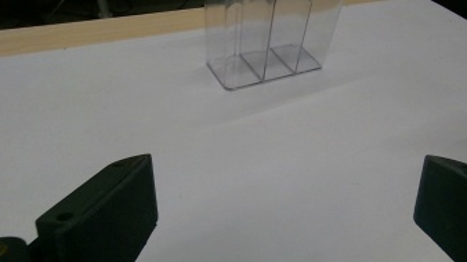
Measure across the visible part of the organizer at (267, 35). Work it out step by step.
True size ≈ 13.5 cm
Edge pixels: (206, 44), (329, 44)
Size in the image = 329 - 206 = 123 px
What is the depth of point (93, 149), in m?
0.242
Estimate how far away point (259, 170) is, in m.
0.250
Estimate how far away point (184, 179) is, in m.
0.235
